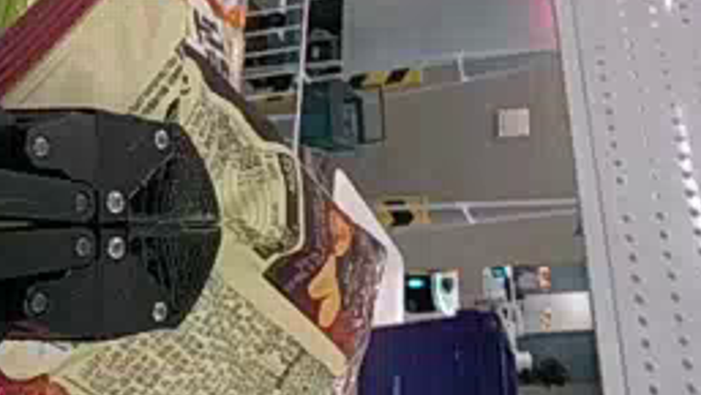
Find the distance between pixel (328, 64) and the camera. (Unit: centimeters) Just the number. 281.6
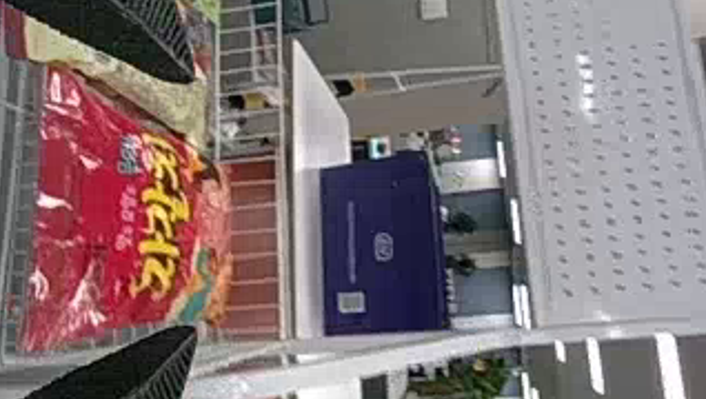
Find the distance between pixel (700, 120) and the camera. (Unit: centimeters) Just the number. 44.2
